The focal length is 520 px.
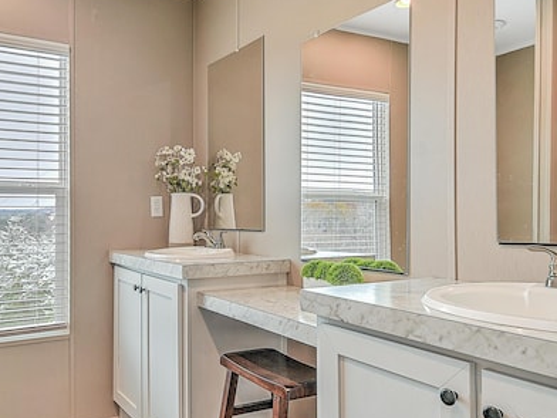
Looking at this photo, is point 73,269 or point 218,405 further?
point 73,269

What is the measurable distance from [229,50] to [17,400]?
2.13 meters

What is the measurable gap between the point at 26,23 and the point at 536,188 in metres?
2.45

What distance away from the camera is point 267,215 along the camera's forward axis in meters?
2.52

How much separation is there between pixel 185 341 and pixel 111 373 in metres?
0.99

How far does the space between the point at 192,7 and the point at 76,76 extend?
883mm

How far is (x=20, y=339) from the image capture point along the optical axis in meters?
2.52

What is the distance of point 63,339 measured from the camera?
265 cm

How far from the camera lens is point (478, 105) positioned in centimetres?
162

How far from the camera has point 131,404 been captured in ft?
8.29

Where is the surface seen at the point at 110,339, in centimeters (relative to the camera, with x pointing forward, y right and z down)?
(280, -94, 72)

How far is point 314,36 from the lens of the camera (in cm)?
220

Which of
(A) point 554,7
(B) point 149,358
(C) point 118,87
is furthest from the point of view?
(C) point 118,87

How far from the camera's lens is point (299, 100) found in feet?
7.57

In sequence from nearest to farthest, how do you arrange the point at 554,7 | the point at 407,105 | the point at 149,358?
the point at 554,7 → the point at 407,105 → the point at 149,358

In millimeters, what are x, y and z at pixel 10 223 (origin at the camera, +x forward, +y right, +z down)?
(2516, -1363, 76)

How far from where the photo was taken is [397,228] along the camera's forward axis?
1.86m

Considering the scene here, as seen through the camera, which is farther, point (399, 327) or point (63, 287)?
point (63, 287)

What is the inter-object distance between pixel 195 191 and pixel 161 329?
3.32 ft

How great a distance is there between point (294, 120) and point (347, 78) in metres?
0.34

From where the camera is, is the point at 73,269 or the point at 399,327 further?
the point at 73,269

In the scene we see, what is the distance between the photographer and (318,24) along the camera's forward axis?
2194 millimetres

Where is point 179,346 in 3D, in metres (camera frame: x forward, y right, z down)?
(2.06, -0.40, 0.55)
